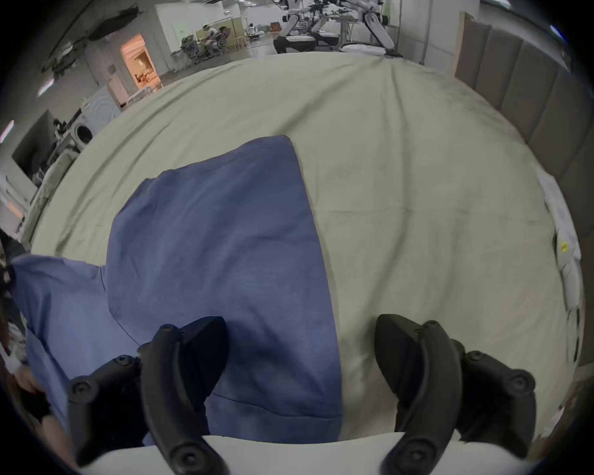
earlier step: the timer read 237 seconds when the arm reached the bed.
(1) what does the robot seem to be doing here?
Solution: it seems to be handling or folding a piece of blue fabric on a bed.
(2) Tell me the distance from the viewpoint to the green sheet at (x=409, y=173). Use centimetres. Use a full sentence.
Solution: The distance between the lens and the green sheet at (x=409, y=173) is 14.0 cm.
(3) Please report the distance between the lens and the spot at pixel (x=287, y=168). Use centimetres. Use a full sentence.
Solution: Looking through the camera, the spot at pixel (x=287, y=168) is about 14.5 cm away.
(4) Which object, the spot at pixel (x=298, y=172) or the spot at pixel (x=175, y=298), has more distance to the camera? Use a full sentence.
Solution: Comparing the spot at pixel (x=298, y=172) with the spot at pixel (x=175, y=298), the object at greater depth is the spot at pixel (x=298, y=172).
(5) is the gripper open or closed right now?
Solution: it's open
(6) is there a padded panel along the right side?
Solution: yes, there's a grey padded panel on the right.
(7) Estimate how far from the lens the spot at pixel (x=348, y=215) is. Use centimetres. Use a full sentence.
Solution: Measured from the camera, the spot at pixel (x=348, y=215) is 12.5 cm away.
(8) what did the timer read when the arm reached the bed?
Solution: the timer read 237 seconds.
